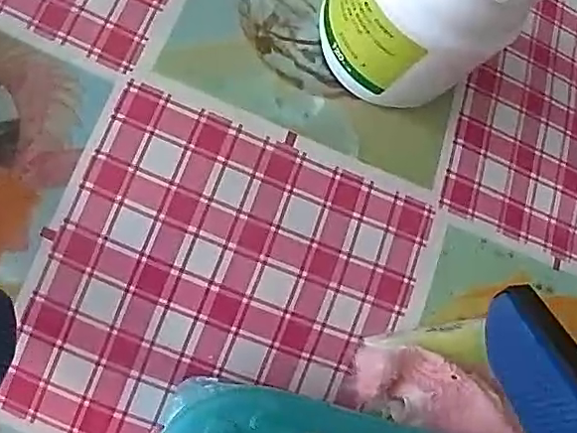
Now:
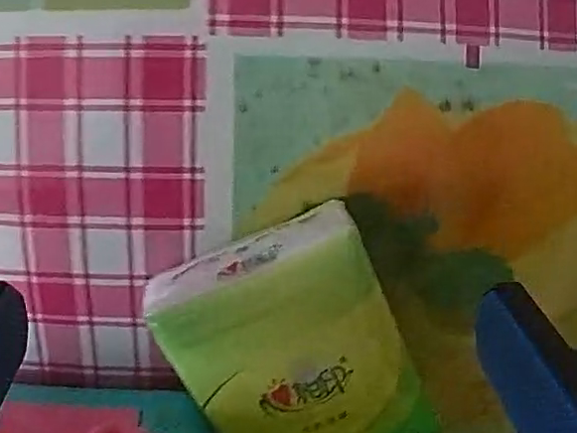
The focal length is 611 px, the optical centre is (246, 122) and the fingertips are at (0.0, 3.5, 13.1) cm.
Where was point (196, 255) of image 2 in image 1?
[394, 331]
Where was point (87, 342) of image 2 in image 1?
[300, 372]
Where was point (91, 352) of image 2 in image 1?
[299, 380]
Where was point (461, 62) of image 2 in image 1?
[551, 265]
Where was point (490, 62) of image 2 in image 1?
[564, 270]
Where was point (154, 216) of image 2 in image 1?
[380, 298]
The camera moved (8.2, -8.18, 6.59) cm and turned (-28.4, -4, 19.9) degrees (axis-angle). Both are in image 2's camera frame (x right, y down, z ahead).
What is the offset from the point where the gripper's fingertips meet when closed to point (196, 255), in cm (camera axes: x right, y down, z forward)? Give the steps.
Match in image 1: (394, 331)
Lens distortion: large, but it has little effect on this depth
Corrected for the turn = (394, 331) rotated by (28.4, 4, -19.9) degrees = (446, -44)
Disparity in y = -44 - 255 = -299 px
Pixels from centre = -44 - 122 = -166 px
Depth = (focal length * move down - pixels from centre * move ahead) / disparity = (611 * (-8.18) - (-166) * 6.59) / (-299) = (-4997.98 - (-1093.94)) / (-299) = -3904.04 / (-299) = 13.1 cm
Right of the camera = (x - centre x) * depth / focal length = (196 - 246) * 13.1 / 611 = -1.1 cm
Down from the camera = (y - centre y) * depth / focal length = (255 - 122) * 13.1 / 611 = 2.9 cm
Offset = (right, down, depth) - fingertips = (-1.1, 2.9, 13.1) - (0.0, 3.5, 13.1) = (-1.1, -0.6, 0.0) cm
Between the fingers? yes
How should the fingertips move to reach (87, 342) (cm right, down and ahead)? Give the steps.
Match in image 1: (300, 372)
Lens distortion: large, but it has little effect on this depth
Corrected for the turn = (300, 372) rotated by (28.4, 4, -19.9) degrees = (365, 24)
Disparity in y = 24 - 342 = -318 px
Pixels from centre = 24 - 122 = -98 px
Depth = (focal length * move down - pixels from centre * move ahead) / disparity = (611 * (-8.18) - (-98) * 6.59) / (-318) = (-4997.98 - (-645.82)) / (-318) = -4352.16 / (-318) = 13.7 cm
Right of the camera: about -3.8 cm
Down from the camera: about 5.3 cm
Offset = (right, down, depth) - fingertips = (-3.8, 5.3, 13.7) - (0.0, 3.5, 13.1) = (-3.8, 1.8, 0.6) cm
Between the fingers? no
